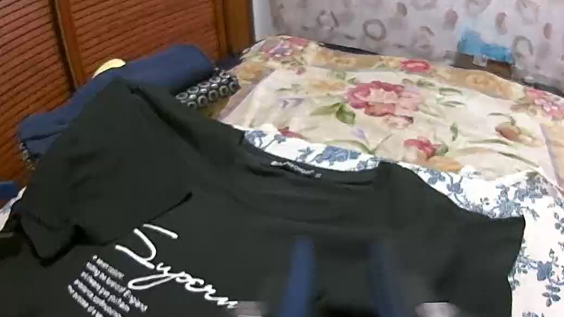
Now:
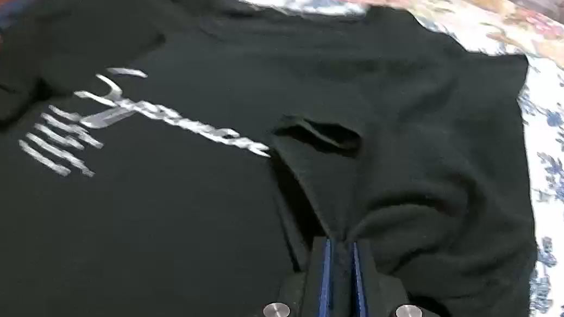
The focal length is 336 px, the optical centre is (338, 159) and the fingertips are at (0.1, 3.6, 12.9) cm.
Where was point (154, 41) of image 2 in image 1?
[182, 199]
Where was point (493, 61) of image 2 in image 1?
[493, 226]
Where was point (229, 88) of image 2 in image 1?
[257, 267]
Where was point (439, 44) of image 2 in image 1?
[444, 209]
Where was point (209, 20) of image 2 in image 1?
[232, 177]
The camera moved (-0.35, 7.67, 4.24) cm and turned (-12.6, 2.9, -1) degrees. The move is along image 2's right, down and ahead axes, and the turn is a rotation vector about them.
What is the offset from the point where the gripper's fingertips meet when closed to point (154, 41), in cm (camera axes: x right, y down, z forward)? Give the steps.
In image 1: (182, 199)
Lens distortion: too large to triangulate
Estimated depth ≈ 26.2 cm
Right of the camera ≈ -17.0 cm
Down from the camera ≈ -10.9 cm
Offset = (right, down, depth) - fingertips = (-17.0, -10.9, 26.2) - (0.1, 3.6, 12.9) = (-17.1, -14.5, 13.3) cm
Would the fingertips close on that exact spot? no
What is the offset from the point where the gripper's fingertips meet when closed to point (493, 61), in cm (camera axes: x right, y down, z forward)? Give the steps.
In image 1: (493, 226)
Lens distortion: too large to triangulate
Estimated depth ≈ 23.1 cm
Right of the camera ≈ 12.0 cm
Down from the camera ≈ -7.5 cm
Offset = (right, down, depth) - fingertips = (12.0, -7.5, 23.1) - (0.1, 3.6, 12.9) = (11.9, -11.1, 10.2) cm
Would the fingertips close on that exact spot? no
